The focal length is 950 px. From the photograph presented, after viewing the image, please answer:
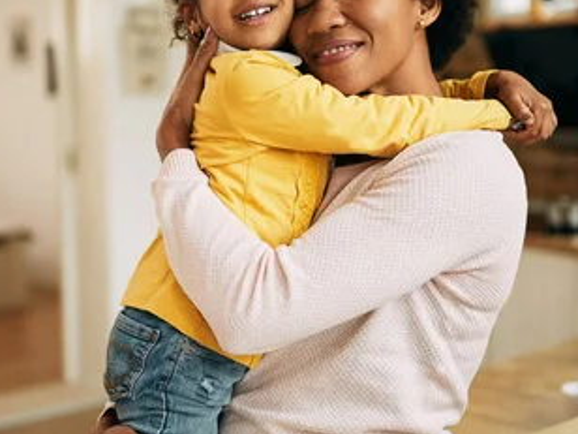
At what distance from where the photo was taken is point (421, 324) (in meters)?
1.18

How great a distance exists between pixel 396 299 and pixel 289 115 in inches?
10.3

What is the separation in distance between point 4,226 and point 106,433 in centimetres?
515

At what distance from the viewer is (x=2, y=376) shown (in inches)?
192

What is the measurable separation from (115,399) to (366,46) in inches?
23.2

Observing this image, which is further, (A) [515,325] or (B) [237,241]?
(A) [515,325]

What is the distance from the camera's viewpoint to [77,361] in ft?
16.2

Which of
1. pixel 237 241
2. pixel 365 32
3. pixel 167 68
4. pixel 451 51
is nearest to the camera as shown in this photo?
pixel 237 241

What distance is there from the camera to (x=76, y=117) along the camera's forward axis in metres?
4.81

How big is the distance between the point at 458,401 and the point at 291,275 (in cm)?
32

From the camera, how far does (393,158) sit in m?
1.21

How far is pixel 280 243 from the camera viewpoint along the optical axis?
1.21 meters

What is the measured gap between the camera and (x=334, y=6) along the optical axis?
131 cm

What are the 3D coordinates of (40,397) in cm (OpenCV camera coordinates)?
(-123, 90, 464)

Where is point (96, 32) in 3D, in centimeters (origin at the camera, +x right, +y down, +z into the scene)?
(-96, -92, 466)

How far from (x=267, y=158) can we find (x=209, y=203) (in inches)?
5.7

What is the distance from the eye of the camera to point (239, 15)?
1402mm

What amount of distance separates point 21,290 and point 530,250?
11.4ft

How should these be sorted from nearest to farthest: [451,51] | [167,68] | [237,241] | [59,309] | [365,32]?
[237,241]
[365,32]
[451,51]
[167,68]
[59,309]

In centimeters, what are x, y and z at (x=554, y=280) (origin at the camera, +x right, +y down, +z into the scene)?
(112, 27, 422)

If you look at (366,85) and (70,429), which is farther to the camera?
(70,429)

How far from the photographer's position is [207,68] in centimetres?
137

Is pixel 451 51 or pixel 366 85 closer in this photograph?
pixel 366 85
